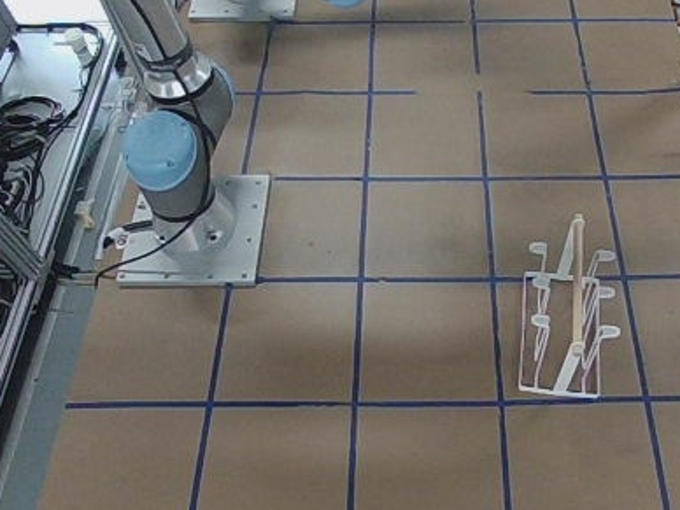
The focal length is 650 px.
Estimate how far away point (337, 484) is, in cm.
99.6
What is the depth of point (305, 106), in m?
1.396
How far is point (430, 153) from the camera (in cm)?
133.4
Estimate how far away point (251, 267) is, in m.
1.184
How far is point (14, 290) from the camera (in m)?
1.927
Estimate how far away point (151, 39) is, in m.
0.985
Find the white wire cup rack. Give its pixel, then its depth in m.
(559, 337), 1.121 m
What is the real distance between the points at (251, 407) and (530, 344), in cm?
47.8
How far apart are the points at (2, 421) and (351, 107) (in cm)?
138.7
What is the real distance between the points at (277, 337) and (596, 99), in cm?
85.3
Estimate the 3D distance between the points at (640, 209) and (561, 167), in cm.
17.8
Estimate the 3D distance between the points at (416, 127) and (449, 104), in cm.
9.8
